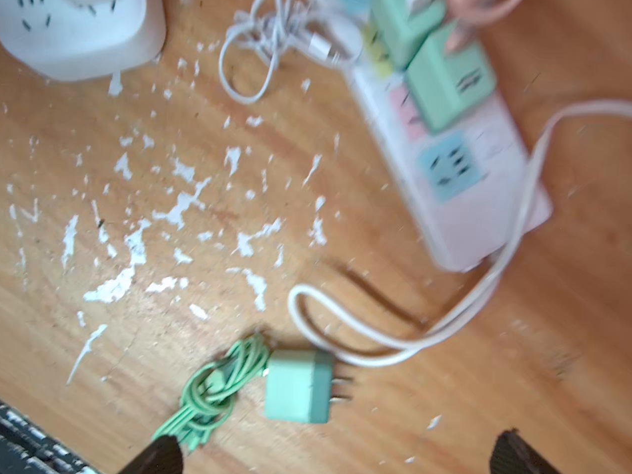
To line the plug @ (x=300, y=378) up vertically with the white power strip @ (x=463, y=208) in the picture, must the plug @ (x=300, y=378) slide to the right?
yes
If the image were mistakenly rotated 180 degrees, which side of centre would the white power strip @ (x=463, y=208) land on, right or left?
left
